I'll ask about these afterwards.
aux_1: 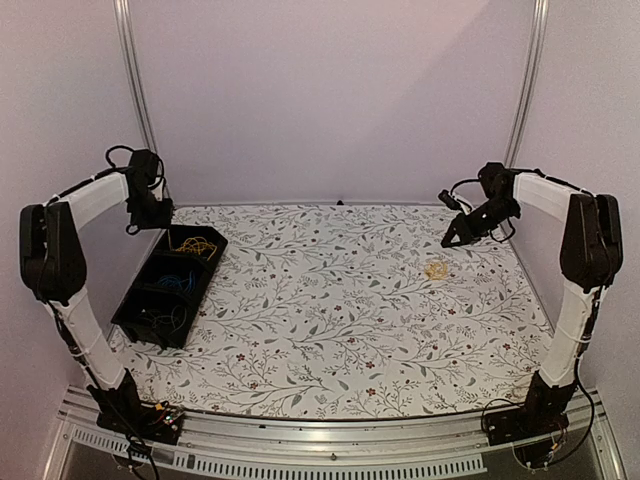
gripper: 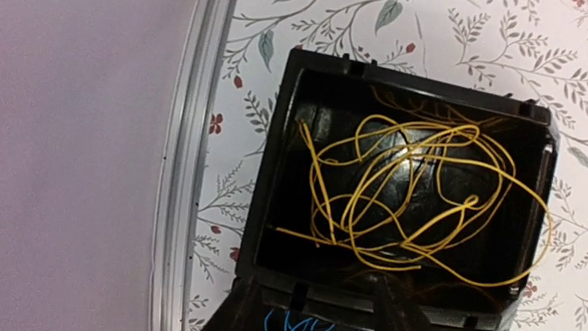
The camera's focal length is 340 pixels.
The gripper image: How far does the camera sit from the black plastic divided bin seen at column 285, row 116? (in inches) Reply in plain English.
It's 6.5 inches away.
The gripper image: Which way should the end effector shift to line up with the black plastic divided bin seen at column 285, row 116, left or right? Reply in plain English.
I'd say left.
